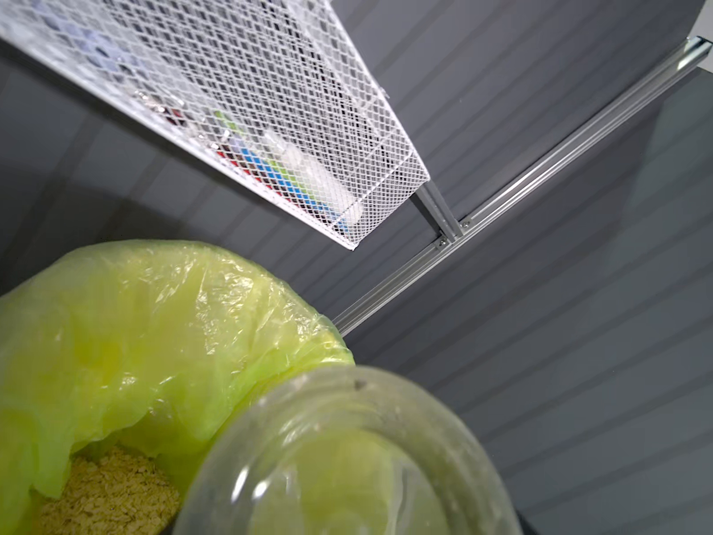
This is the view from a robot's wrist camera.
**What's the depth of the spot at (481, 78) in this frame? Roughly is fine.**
Estimated at 0.40 m.

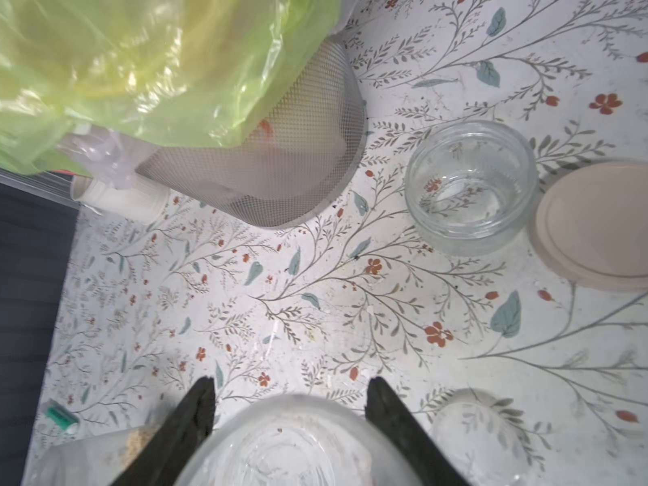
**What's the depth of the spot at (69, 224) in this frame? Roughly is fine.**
Estimated at 0.66 m.

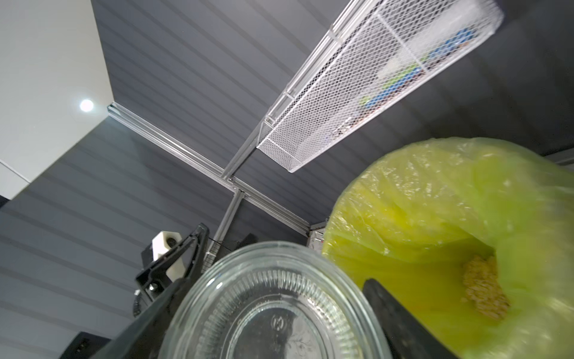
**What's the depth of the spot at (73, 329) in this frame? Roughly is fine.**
Estimated at 0.52 m.

